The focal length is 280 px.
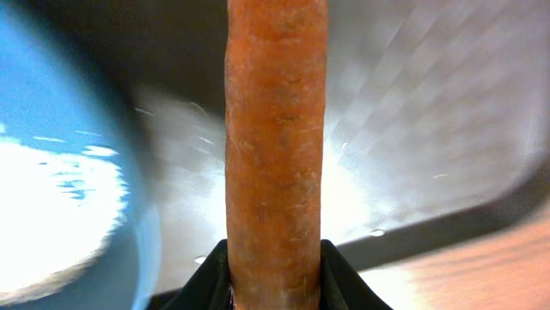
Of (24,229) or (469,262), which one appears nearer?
(24,229)

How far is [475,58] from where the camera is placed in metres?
0.137

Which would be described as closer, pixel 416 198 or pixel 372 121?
pixel 372 121

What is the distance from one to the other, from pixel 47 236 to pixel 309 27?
173 mm

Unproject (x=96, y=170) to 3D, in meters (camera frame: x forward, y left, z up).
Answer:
(0.139, 0.091, -0.008)

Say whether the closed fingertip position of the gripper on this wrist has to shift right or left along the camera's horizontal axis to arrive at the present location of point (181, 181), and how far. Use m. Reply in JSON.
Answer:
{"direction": "left", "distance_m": 0.049}

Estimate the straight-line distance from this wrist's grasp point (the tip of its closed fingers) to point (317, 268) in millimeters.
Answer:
21

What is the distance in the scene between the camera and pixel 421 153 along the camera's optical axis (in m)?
0.156

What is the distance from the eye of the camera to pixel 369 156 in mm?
153

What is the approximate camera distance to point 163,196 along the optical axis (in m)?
0.150

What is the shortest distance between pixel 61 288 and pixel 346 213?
17.5 cm

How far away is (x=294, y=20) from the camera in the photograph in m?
0.065

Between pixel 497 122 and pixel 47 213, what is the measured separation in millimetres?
246

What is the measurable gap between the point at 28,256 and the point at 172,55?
140 millimetres

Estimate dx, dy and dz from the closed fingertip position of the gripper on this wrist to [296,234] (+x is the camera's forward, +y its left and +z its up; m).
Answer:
(-0.022, -0.006, 0.013)

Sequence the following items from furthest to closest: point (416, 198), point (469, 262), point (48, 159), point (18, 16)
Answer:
point (469, 262) > point (416, 198) > point (48, 159) > point (18, 16)

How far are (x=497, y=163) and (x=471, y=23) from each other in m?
0.084

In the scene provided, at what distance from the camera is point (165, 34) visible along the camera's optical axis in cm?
11.9

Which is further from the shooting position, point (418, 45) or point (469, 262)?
point (469, 262)

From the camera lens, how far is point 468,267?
199mm

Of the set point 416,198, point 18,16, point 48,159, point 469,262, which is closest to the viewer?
point 18,16

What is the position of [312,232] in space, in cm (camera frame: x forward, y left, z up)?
(7.7, -1.0, -2.1)

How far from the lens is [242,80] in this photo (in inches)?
2.78

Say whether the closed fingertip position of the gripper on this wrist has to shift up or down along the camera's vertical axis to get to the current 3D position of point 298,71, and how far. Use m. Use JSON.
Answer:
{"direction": "up", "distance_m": 0.054}

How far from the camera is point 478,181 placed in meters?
0.168

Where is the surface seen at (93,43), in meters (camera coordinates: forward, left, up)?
(0.117, 0.078, 0.047)

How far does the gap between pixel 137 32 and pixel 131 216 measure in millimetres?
93
